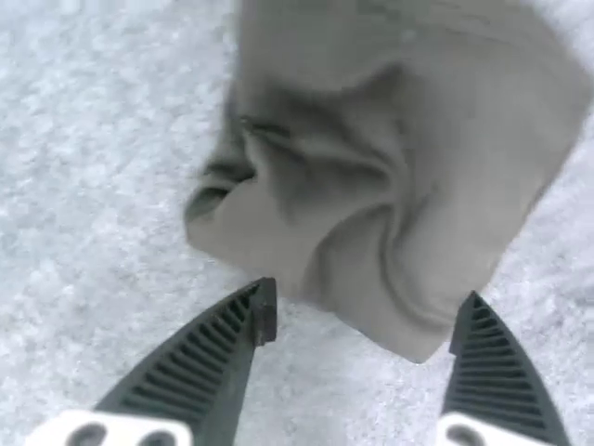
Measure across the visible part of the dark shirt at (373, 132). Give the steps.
Physical size: about 15.7 cm
Endpoints: (236, 60), (528, 214)
Size in pixels = sqrt((528 - 236)^2 + (214 - 60)^2) = 330 px
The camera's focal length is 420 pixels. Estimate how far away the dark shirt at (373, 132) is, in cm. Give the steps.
Depth = focal length * physical size / size in pixels = 420 * 15.7 / 330 = 20.0 cm
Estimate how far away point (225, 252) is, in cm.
20.4
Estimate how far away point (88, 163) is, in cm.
20.6
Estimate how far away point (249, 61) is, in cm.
19.0
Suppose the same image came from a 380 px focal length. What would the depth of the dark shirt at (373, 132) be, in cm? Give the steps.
Depth = focal length * physical size / size in pixels = 380 * 15.7 / 330 = 18.1 cm
